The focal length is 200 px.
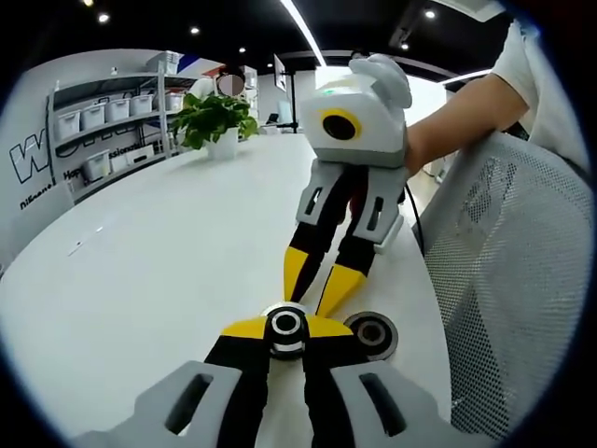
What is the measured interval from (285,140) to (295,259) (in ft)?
4.01

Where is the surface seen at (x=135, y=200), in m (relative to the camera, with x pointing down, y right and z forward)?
(-0.077, -0.436, 0.408)

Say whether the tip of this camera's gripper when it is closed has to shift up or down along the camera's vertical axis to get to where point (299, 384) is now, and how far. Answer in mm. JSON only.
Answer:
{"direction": "down", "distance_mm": 41}

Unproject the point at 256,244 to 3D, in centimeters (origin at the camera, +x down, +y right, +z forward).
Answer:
(1.9, -4.7, 23.5)

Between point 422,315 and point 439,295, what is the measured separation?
5.8 cm

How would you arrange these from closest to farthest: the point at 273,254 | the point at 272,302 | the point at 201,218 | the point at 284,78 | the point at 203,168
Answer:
1. the point at 272,302
2. the point at 273,254
3. the point at 201,218
4. the point at 203,168
5. the point at 284,78

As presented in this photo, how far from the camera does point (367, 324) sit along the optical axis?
0.12 m

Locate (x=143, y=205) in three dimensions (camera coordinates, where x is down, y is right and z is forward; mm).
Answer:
(-53, -360, 367)

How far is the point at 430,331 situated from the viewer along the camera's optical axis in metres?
0.12

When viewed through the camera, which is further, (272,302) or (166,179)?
(166,179)

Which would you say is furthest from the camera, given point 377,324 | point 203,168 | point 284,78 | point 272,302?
point 284,78

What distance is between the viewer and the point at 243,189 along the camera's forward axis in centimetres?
40.1

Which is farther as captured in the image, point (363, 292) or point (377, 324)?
point (363, 292)

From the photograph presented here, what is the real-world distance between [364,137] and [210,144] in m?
0.75

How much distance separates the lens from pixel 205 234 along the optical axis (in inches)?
9.96

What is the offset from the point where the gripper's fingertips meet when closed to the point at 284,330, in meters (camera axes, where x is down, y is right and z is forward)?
(0.010, -0.010, 0.004)

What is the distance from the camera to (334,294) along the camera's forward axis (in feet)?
0.42

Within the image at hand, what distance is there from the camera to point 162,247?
22.6cm

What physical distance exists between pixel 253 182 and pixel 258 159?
0.934 ft

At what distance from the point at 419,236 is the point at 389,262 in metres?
0.09

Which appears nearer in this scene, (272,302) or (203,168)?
(272,302)

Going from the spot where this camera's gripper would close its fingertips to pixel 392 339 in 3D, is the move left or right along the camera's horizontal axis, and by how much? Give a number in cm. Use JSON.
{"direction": "right", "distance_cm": 6.1}

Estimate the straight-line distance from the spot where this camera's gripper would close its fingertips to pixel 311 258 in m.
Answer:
0.05

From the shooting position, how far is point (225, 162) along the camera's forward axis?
0.67m

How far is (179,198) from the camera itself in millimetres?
382

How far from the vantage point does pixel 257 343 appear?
7.8 centimetres

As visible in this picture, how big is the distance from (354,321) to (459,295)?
0.13 m
